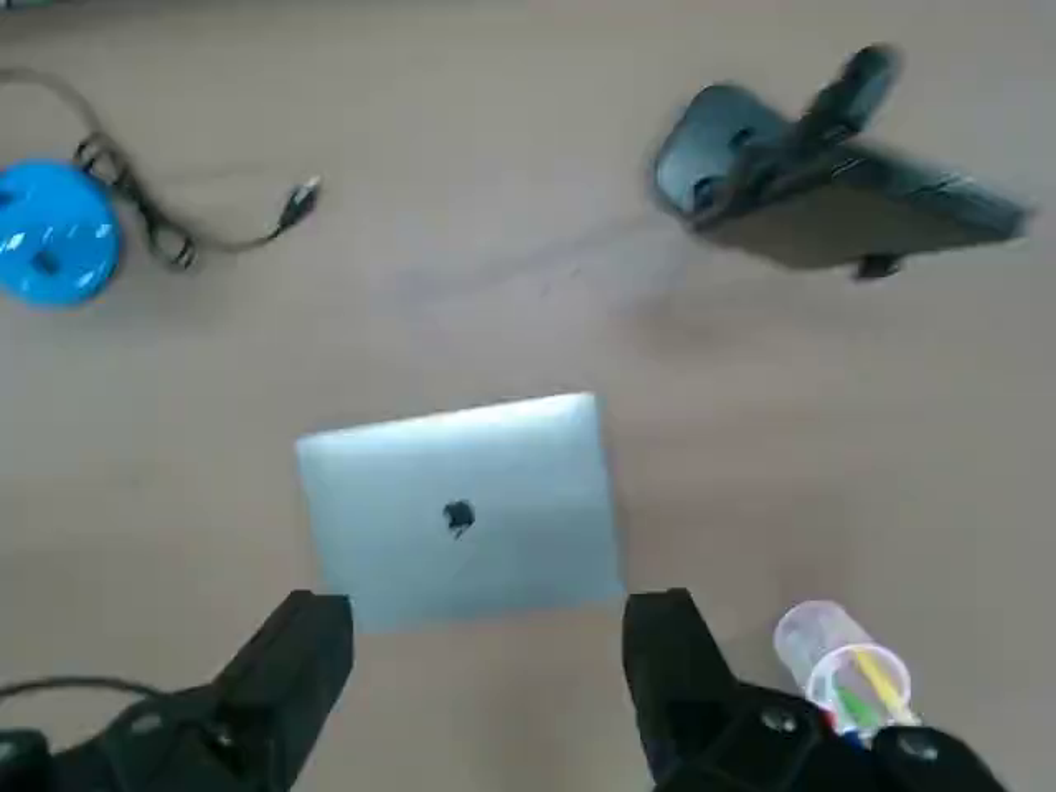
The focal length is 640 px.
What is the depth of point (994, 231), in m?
0.21
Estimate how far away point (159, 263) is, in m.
0.63
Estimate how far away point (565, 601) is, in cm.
64.9
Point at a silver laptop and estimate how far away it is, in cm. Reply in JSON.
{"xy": [467, 512], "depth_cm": 63.8}
